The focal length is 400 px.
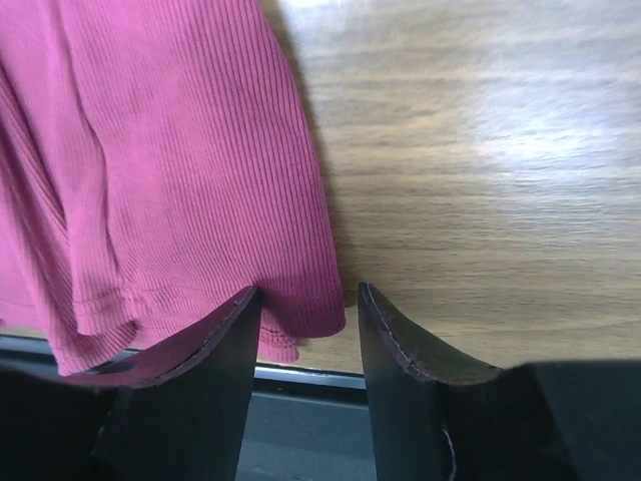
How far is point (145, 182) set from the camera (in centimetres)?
14.5

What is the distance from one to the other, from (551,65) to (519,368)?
4.03 inches

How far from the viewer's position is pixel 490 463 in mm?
44

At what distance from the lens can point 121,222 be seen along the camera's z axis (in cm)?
15.4

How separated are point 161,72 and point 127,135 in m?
0.027

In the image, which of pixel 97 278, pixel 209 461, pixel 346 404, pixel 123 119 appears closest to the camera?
pixel 209 461

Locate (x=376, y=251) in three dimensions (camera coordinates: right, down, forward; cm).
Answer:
(2.0, 0.3, 14.6)

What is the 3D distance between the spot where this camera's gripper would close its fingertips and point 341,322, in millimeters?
18

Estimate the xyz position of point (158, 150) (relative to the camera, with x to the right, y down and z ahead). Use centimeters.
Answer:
(-5.8, -3.3, 13.9)

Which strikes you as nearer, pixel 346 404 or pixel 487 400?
pixel 487 400

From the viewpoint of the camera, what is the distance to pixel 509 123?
0.116 meters

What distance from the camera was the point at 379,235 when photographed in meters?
0.143

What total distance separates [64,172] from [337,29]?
0.114 m

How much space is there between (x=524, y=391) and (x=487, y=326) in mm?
125

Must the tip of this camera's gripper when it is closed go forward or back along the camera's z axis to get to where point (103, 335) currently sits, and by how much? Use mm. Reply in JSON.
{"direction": "forward", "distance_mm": 26}

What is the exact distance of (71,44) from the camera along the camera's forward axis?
0.425 ft

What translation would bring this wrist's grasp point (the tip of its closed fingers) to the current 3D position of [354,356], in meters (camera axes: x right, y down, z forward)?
(0.019, 0.030, 0.024)

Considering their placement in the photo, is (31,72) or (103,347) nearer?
(31,72)

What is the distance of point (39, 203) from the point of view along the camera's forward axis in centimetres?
15.9

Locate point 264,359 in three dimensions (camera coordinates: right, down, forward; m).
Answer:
(-0.027, 0.054, 0.185)

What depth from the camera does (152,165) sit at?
0.142 metres

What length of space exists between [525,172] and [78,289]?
17.4cm

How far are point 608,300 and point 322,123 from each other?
0.115 m

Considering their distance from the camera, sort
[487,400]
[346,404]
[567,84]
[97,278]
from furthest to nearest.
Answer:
[346,404] → [97,278] → [567,84] → [487,400]

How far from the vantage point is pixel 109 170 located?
0.148 metres

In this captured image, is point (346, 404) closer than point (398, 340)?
No

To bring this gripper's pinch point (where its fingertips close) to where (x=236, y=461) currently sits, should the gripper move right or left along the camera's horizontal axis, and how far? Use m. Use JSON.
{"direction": "left", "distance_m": 0.019}
